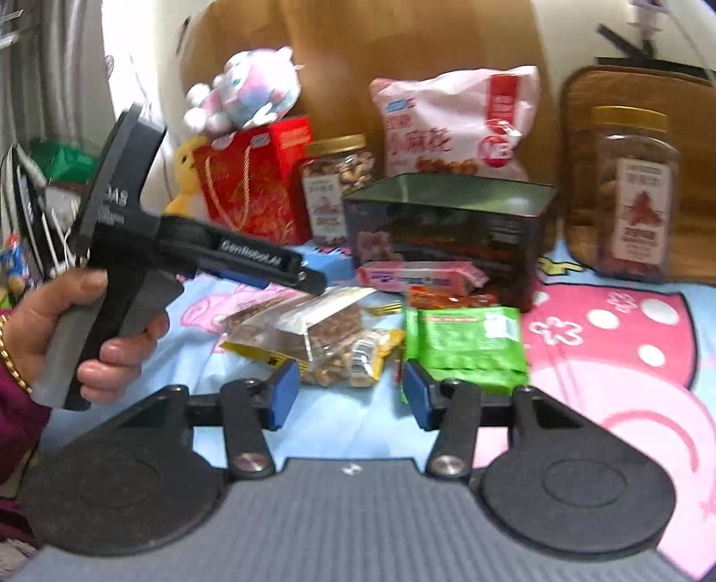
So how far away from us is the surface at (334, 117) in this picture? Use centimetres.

Approx. 52.1 cm.

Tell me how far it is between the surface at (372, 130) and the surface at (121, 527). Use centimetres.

Approx. 55.5 cm.

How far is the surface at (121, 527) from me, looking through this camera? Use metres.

Approx. 0.033 m.

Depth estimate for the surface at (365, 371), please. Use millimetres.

Approx. 209 mm.

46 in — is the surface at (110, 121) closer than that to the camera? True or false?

True.

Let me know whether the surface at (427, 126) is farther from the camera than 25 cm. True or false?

True.

